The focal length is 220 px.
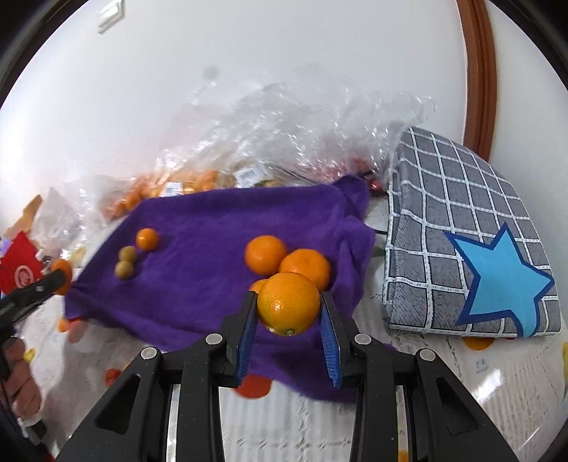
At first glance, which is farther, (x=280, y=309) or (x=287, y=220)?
(x=287, y=220)

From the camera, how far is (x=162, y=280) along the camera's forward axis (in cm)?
22.0

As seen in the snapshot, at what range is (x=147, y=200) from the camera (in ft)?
1.041

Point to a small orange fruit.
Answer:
(64, 269)

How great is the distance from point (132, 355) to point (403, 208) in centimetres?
31.3

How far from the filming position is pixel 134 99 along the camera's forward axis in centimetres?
32.4

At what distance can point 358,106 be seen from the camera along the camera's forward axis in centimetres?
22.0

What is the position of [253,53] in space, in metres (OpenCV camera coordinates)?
(-0.061, -0.344, 0.290)

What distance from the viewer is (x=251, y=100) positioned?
33.7cm

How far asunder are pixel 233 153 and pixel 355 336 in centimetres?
35.7

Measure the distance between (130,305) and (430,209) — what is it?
36.0 cm

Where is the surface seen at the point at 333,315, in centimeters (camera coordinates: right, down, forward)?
(2.2, 3.5, 9.7)

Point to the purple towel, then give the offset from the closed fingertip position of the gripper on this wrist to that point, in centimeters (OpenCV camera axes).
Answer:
[213,256], offset (-8.5, -1.9, 11.0)

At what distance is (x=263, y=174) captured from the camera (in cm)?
32.5

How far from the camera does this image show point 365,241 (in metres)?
0.182

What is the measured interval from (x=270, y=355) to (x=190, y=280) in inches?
5.40

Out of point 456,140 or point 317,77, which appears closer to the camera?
point 317,77

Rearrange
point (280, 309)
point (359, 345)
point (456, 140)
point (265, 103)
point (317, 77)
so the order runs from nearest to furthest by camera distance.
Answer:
point (359, 345) < point (280, 309) < point (317, 77) < point (265, 103) < point (456, 140)

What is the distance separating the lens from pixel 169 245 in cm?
26.7
